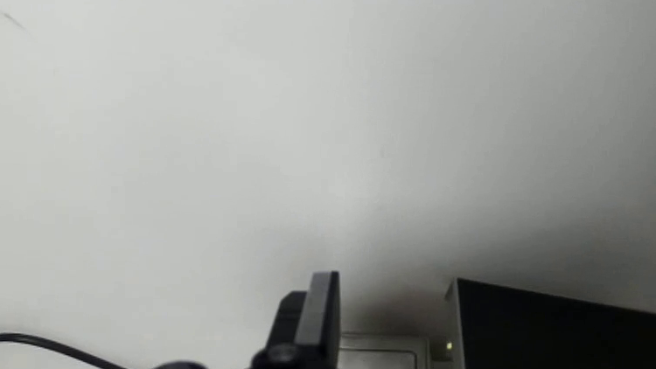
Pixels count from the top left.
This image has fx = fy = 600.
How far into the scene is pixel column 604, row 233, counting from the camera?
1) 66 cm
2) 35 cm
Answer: 2)
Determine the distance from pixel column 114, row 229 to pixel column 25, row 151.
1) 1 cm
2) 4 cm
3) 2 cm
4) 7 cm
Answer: 4)
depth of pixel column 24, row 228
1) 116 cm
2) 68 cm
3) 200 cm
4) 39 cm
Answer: 4)
